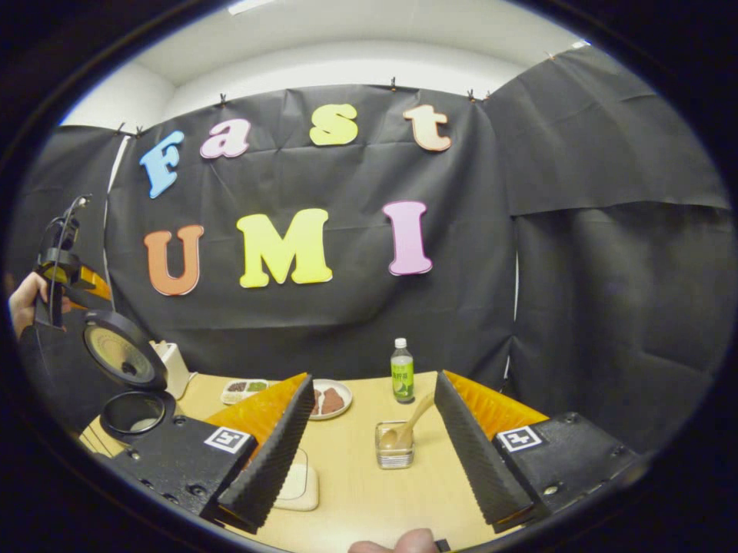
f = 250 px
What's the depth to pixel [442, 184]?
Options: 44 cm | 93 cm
93 cm
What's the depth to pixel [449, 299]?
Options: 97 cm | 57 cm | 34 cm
97 cm
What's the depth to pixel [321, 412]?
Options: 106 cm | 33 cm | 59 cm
59 cm
